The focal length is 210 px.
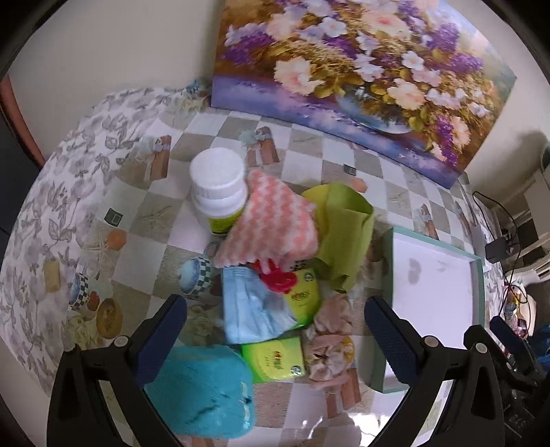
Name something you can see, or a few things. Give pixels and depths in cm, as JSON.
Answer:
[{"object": "light blue cloth", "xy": [254, 309], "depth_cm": 20.2}, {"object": "pink-and-white knit cloth", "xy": [271, 223], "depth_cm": 20.1}, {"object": "teal-rimmed white tray", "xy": [388, 292], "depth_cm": 24.1}, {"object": "teal fluffy cloth", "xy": [202, 388], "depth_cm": 11.8}, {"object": "lime cloth", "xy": [343, 233], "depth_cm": 23.0}, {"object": "white pill bottle", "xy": [218, 186], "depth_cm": 16.8}]

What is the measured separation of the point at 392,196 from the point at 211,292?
1.086ft

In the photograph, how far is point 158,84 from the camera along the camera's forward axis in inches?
14.39

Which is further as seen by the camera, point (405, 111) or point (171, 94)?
point (171, 94)

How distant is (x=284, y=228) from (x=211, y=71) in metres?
0.418

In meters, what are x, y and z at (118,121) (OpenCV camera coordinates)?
(-0.339, -0.250, 0.313)

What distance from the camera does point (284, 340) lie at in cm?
20.3

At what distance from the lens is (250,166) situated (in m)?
0.307

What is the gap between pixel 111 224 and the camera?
22.6 cm

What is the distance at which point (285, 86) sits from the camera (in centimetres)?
30.7

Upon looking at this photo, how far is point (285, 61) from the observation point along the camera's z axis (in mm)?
267

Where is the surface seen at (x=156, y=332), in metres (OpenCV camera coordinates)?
(-0.050, 0.041, 0.073)

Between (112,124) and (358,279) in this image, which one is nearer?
(358,279)

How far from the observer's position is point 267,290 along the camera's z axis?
0.220 meters

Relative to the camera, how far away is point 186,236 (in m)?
0.251

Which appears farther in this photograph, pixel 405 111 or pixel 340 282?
pixel 405 111

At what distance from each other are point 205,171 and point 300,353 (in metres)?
0.204

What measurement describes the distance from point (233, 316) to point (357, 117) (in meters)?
0.385
